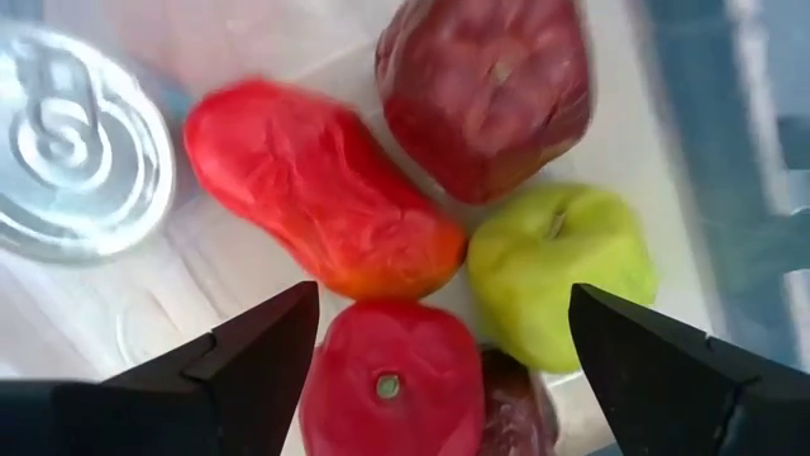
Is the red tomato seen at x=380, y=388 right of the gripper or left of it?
Left.

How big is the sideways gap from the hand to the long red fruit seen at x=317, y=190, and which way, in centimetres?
4.0 cm to the left.

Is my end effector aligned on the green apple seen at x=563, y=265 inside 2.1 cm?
No.

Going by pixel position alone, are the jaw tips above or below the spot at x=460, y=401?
Above.

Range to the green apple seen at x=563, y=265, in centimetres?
14.1 cm.

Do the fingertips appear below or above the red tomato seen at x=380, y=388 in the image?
Above.

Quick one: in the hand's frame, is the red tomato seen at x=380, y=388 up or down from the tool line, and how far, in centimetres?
3.6 cm down.

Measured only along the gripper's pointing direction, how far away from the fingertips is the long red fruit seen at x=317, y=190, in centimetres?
3.9 cm.

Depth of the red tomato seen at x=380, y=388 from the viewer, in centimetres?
12.8 cm.

